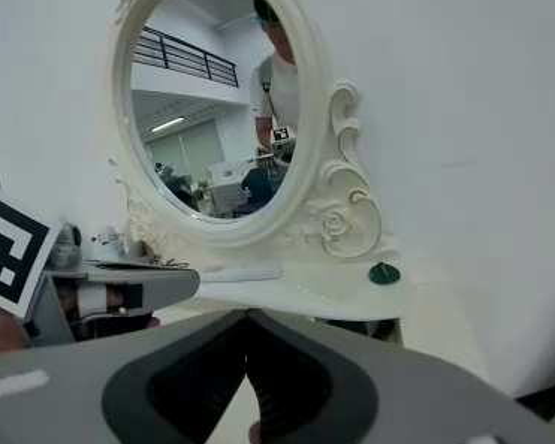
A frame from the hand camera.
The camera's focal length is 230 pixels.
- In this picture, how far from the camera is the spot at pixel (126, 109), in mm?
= 470
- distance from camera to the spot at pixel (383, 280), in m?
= 0.376
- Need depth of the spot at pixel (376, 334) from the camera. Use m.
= 0.349
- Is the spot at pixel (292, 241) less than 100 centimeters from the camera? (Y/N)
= Y
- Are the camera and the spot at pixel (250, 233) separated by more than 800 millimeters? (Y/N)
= N
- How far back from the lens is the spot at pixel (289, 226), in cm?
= 45.5
